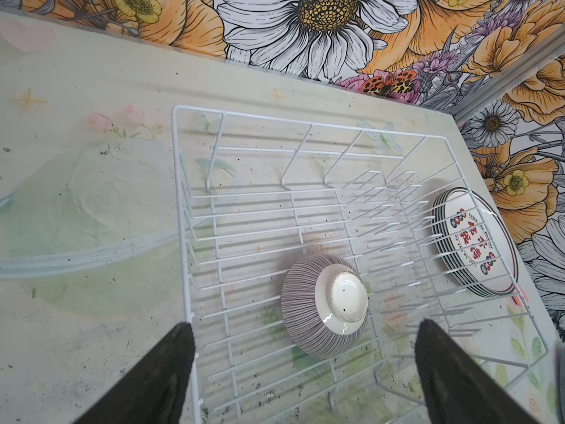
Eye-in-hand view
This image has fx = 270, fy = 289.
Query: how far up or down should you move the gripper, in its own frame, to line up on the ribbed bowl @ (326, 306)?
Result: Down by 0.15 m.
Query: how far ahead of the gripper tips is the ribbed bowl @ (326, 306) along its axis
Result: 0.14 m.
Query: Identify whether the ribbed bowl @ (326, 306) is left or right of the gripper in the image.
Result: Right.
